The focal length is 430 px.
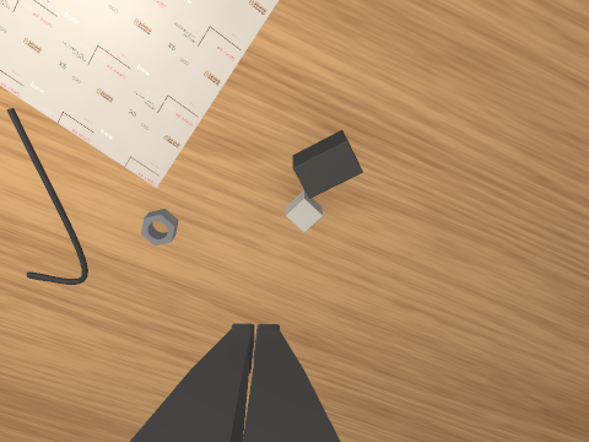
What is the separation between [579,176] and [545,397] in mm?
288

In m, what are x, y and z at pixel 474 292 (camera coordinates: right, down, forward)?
(0.201, 0.080, 0.492)

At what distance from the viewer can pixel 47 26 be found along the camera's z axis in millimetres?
385

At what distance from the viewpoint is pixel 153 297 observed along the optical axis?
495mm

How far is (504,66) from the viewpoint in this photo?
400mm

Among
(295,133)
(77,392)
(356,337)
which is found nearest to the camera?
(295,133)

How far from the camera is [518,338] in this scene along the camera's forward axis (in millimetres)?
516

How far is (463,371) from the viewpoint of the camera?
53.5cm

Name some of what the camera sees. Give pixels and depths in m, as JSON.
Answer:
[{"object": "cube", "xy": [303, 211], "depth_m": 0.426}, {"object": "nut", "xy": [155, 233], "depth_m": 0.455}, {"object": "block", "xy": [325, 165], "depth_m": 0.384}]

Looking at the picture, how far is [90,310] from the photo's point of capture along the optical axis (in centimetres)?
50.1

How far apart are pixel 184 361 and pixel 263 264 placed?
0.550 feet

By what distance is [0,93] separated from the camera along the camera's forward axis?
16.04 inches

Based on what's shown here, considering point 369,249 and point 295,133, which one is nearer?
point 295,133

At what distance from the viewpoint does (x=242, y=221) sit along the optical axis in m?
0.459

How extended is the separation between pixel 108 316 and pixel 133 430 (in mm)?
181

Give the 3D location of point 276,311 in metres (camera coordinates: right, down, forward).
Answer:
(-0.021, 0.104, 0.502)

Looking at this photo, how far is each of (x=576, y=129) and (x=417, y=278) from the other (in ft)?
0.690

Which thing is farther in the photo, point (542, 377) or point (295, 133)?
point (542, 377)
